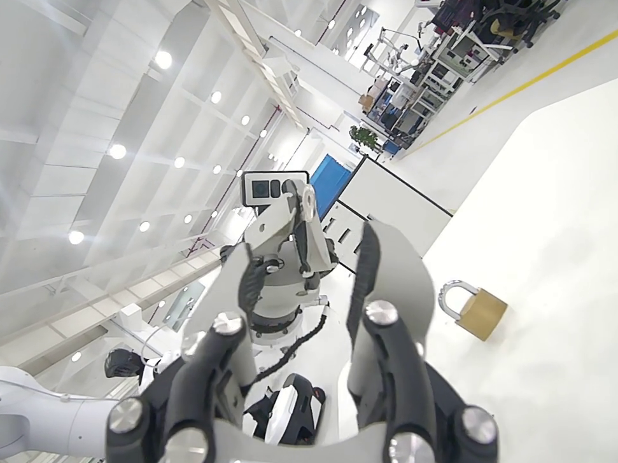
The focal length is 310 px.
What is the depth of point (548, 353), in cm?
21.6
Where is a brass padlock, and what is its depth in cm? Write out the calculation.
Position in the image: (482, 311)
Edges: (457, 324), (480, 289)
Span in pixels = sqrt((480 - 457)^2 + (324 - 289)^2) = 42 px
True span ≈ 4.1 cm
Depth = focal length * true span / span in pixels = 310 * 4.1 / 42 = 30.3 cm
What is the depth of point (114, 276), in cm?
497.6
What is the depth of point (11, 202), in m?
3.02
